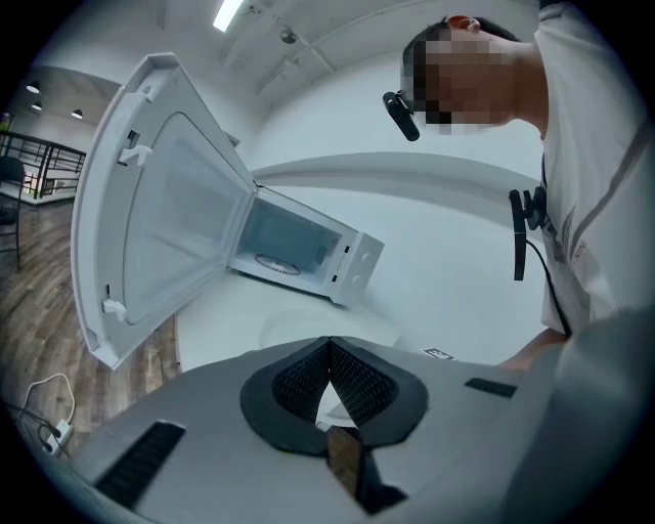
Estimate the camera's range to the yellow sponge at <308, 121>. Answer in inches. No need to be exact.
I can't spot any yellow sponge.
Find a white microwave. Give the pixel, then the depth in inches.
<297, 251>, 26 inches
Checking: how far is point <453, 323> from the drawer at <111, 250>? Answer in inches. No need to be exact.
The camera can't see the drawer from here.
